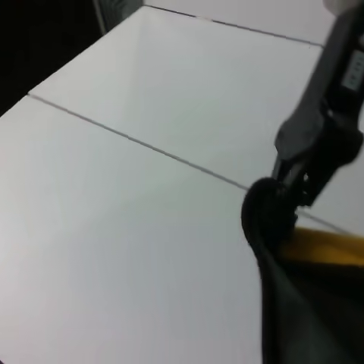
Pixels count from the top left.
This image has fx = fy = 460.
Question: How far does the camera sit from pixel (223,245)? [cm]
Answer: 61.5

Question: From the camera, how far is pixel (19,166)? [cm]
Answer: 76.5

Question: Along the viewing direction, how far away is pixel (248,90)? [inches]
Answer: 31.1

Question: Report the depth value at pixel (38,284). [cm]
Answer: 62.5

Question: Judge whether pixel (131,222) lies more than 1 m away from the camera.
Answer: no

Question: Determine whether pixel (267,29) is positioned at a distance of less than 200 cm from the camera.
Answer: yes

